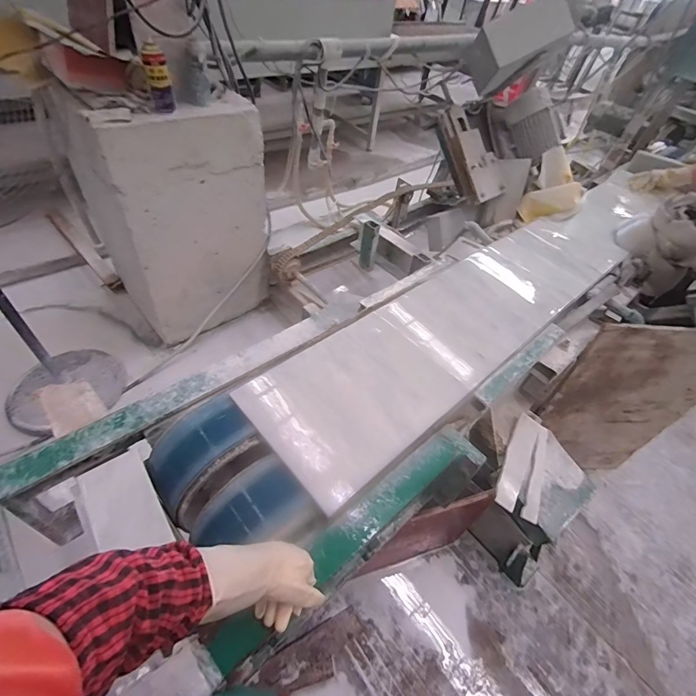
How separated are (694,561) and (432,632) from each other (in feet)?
3.23

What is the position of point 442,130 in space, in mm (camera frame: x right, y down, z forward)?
(341, -785, 1368)

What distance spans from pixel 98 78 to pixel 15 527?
132.6 cm

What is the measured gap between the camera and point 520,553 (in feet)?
3.68

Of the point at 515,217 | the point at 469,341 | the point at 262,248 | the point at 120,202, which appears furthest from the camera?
the point at 262,248

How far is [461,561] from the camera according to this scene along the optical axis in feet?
4.14

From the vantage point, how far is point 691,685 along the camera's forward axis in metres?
1.11

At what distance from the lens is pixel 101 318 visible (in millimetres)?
1797

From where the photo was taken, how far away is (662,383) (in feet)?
3.90

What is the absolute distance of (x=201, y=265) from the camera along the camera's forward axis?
5.071ft

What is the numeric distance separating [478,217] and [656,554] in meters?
1.38

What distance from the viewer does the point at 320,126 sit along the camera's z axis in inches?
82.36

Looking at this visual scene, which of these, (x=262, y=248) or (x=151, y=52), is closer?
(x=151, y=52)

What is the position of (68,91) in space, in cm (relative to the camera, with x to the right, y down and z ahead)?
(-85.1, -78.1, 115.1)

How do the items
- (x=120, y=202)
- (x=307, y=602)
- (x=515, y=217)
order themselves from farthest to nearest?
(x=515, y=217) > (x=120, y=202) > (x=307, y=602)

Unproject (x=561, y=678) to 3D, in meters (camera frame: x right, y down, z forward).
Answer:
(0.613, 0.952, 1.089)

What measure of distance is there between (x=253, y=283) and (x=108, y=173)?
738 millimetres

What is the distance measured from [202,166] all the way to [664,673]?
217.4 centimetres

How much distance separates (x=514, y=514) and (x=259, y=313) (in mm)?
1420

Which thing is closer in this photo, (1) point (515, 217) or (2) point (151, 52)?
(2) point (151, 52)

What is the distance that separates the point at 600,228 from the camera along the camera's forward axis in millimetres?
1351

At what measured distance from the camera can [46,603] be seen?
0.26 metres

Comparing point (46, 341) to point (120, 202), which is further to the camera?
point (46, 341)
